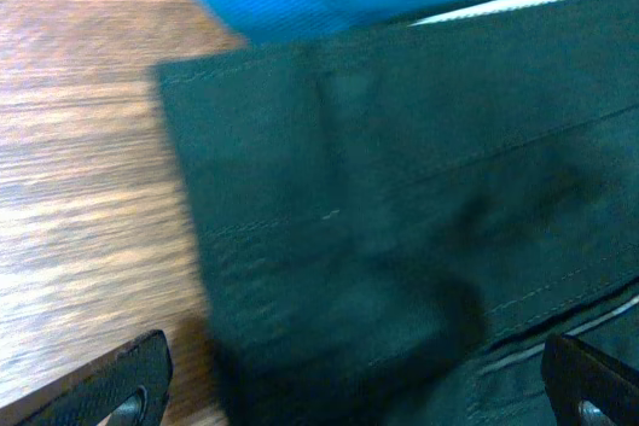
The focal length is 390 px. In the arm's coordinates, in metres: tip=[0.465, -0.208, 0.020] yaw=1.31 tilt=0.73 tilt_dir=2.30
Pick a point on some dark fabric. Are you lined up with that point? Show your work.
Dark fabric: at (372, 264)
Where the gripper would land, going straight down: (327, 336)
Gap right in the image ≈ 0.014 m
Gap up in the image ≈ 0.021 m
Image right, in the arm's axes = (cos(yaw), sin(yaw)) = (cos(1.31), sin(1.31)) = (0.258, 0.966)
Image up, in the arm's axes = (-sin(yaw), cos(yaw)) = (-0.966, 0.258)
Move = gap right × image right + gap up × image up = 0.014 × (0.258, 0.966) + 0.021 × (-0.966, 0.258) = (-0.017, 0.019) m
Goal = tip + move = (0.465, -0.208) + (-0.017, 0.019) = (0.448, -0.189) m
Length of the move = √((-0.017)² + 0.019²) = 0.025 m
Lined up (within 0.02 m)? 0.025 ≥ 0.02, so no
